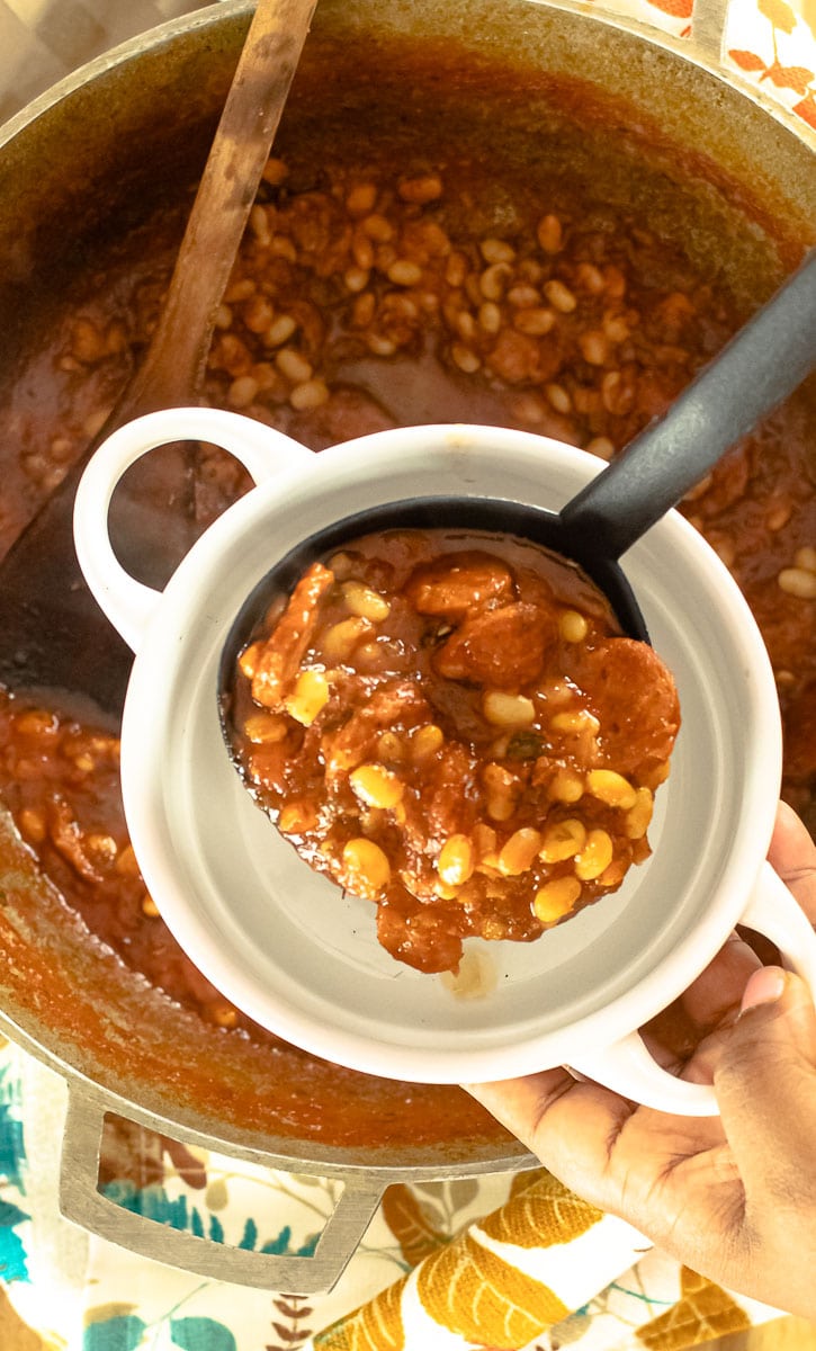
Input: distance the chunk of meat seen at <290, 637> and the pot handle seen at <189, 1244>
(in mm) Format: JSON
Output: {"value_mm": 190}
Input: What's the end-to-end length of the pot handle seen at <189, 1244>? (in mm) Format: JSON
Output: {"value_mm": 78}
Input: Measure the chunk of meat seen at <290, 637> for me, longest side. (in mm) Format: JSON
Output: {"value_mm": 31}
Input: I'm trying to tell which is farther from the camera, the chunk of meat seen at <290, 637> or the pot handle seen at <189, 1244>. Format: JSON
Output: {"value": "pot handle"}
